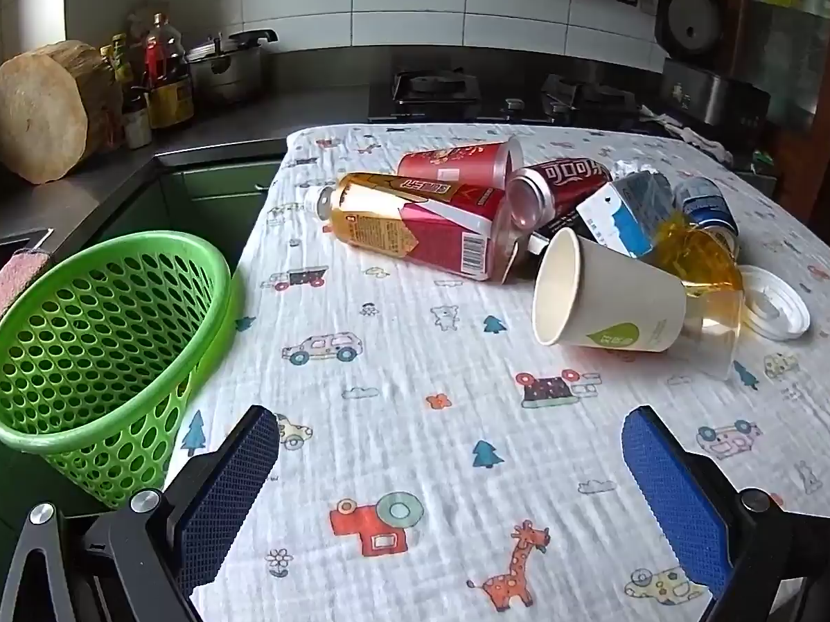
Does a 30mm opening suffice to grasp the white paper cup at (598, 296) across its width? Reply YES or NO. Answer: NO.
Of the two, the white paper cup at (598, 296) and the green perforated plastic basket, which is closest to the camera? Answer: white paper cup
